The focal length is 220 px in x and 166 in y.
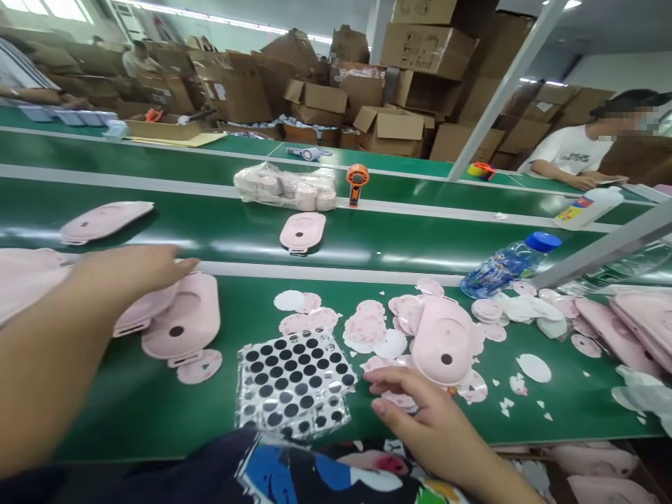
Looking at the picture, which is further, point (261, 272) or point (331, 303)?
point (261, 272)

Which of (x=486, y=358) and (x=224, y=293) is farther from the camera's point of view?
(x=224, y=293)

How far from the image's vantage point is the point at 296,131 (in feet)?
6.483

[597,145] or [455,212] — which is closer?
[455,212]

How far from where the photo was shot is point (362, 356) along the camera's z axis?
33.5 centimetres

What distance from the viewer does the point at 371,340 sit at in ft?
1.154

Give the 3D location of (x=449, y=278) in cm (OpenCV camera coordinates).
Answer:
(25.3, 7.8, 45.7)

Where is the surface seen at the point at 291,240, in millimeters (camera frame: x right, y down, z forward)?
(-96, -35, 517)

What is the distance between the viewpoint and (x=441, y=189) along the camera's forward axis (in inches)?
71.29

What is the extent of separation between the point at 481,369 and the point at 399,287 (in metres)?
0.217

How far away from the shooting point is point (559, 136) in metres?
1.057

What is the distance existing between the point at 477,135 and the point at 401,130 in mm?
916

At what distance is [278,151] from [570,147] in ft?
5.330

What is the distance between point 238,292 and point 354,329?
0.742ft

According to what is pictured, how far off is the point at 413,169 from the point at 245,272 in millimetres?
1089

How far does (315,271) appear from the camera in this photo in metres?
0.481

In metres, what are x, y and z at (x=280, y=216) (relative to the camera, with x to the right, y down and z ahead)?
(-0.165, -0.145, 0.712)

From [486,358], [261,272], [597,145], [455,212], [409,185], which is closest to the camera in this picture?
[486,358]

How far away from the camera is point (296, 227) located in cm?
53.9

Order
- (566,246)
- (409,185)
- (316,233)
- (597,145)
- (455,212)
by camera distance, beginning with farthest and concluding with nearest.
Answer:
(409,185) → (597,145) → (566,246) → (455,212) → (316,233)

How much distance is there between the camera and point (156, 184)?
66.3cm

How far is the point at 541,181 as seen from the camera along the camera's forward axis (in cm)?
111.0

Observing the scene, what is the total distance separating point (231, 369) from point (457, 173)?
1093 millimetres
